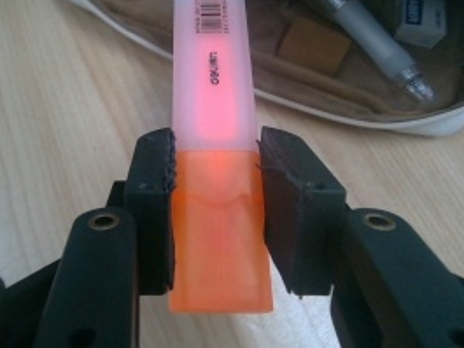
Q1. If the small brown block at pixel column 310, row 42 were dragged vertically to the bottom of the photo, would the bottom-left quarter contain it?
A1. no

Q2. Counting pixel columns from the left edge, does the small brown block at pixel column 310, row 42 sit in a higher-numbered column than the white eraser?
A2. no

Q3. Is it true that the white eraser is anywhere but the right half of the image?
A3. no

